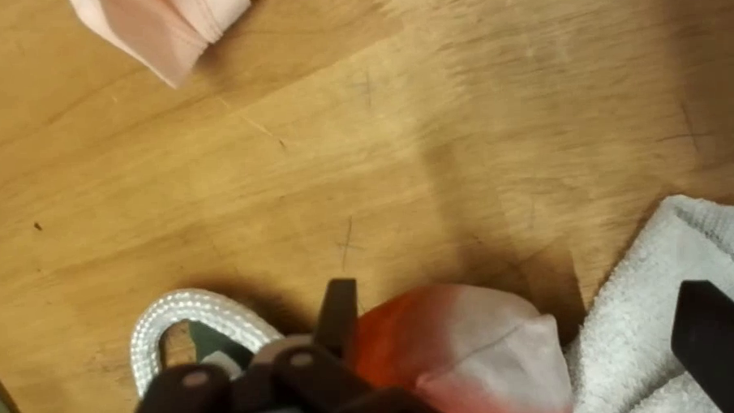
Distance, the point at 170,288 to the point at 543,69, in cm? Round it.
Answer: 20 centimeters.
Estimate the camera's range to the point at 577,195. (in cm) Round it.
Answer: 19 centimeters.
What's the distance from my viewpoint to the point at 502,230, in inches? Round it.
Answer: 8 inches.
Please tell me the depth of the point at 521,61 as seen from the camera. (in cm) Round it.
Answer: 19 centimeters.
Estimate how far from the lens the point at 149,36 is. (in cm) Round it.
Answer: 21 centimeters.
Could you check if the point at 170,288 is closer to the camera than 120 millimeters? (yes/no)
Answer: No.
